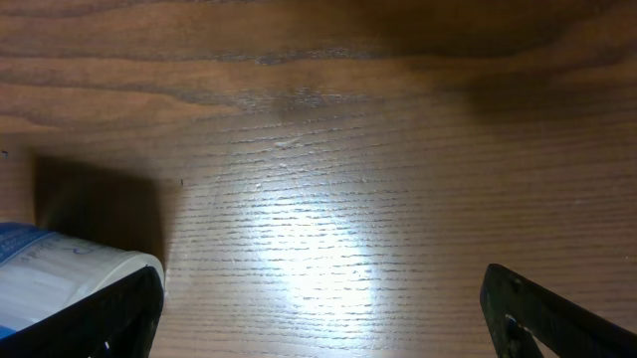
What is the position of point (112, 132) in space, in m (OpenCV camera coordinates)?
(-0.105, -0.023, 0.166)

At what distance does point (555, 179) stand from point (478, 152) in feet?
0.13

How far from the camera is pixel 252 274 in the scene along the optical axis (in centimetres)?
18.5

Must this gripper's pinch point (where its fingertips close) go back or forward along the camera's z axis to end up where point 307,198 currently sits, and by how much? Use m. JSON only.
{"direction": "forward", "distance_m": 0.071}

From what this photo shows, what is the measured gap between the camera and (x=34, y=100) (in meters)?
0.17

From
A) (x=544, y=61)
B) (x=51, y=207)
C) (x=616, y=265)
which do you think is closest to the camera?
(x=544, y=61)

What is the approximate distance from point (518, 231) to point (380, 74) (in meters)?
0.10

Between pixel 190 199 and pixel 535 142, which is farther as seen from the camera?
pixel 190 199

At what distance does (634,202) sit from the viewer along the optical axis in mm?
148

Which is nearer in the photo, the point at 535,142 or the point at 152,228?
the point at 535,142

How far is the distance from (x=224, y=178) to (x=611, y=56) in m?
0.18

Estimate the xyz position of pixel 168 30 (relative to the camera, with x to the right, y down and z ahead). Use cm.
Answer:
(-6.7, -6.8, 14.7)

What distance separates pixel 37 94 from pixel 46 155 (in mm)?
33

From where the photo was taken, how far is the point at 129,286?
8.1 centimetres

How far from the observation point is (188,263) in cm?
18.7

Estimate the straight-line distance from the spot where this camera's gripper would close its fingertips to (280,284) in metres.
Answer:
0.10

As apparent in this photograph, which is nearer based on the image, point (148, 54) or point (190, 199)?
point (148, 54)

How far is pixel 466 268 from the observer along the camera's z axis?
16.8 cm

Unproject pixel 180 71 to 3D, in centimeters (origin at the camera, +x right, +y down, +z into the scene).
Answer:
(-6.4, -5.1, 15.2)

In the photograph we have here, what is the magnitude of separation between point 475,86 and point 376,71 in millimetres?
43

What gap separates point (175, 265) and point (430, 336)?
15.3cm

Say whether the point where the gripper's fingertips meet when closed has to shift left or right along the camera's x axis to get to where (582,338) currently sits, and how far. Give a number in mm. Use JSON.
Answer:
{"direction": "right", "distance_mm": 50}

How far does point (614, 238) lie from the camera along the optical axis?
0.505 ft

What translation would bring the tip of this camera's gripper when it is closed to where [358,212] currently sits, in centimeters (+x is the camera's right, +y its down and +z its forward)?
(2.2, -1.7, 7.0)

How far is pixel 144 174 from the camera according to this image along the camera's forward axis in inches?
6.77

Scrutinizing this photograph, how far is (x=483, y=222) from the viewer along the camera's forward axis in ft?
0.52

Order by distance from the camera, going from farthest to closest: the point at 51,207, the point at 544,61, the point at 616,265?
the point at 51,207 → the point at 616,265 → the point at 544,61
